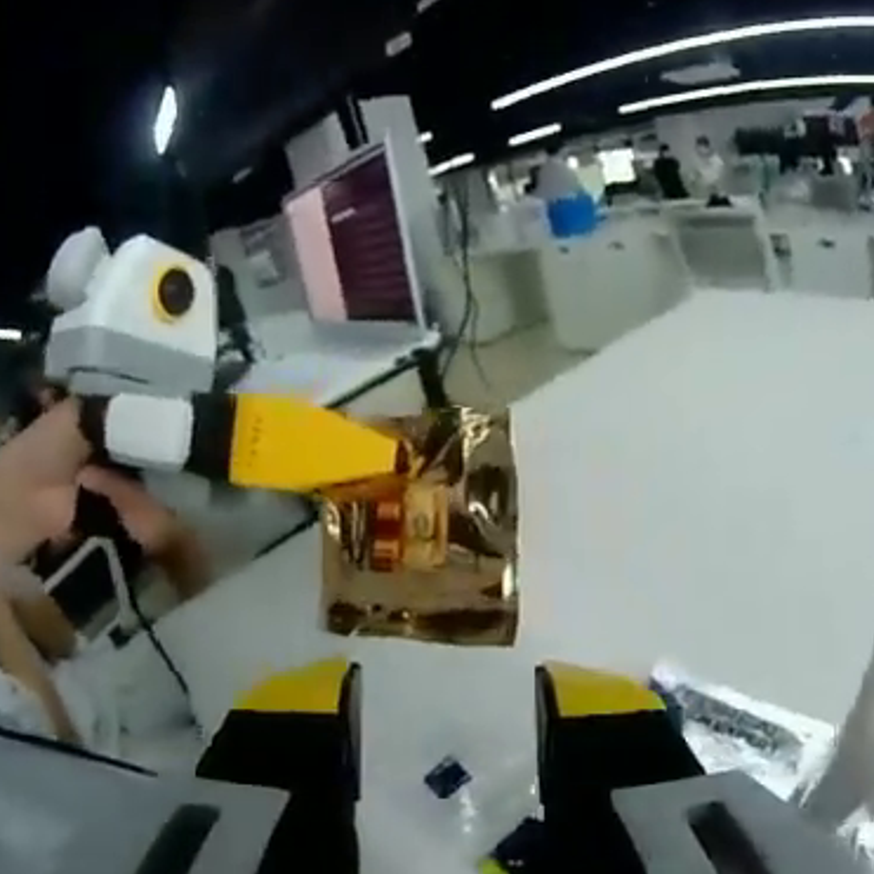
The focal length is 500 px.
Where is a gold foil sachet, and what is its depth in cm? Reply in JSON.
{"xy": [420, 545], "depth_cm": 13.6}
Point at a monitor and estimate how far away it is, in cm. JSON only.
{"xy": [352, 246], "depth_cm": 62.0}
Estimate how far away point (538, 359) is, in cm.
319.7
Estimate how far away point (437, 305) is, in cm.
395.6
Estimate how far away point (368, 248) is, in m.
0.589
